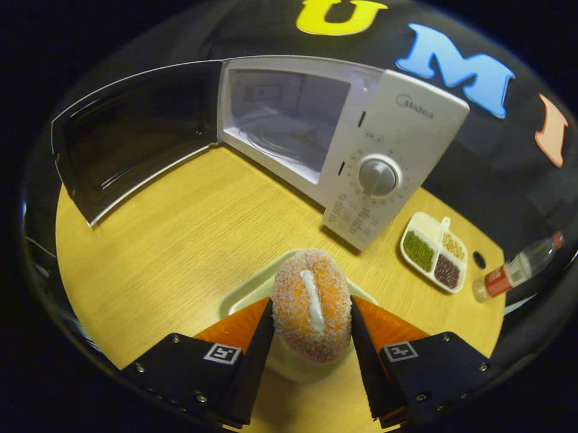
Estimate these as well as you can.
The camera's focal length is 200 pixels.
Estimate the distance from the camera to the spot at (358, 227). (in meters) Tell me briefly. About 0.197 m from the camera.
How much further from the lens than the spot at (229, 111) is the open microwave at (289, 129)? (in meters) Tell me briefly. Roughly 0.052 m.
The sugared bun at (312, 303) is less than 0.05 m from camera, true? no
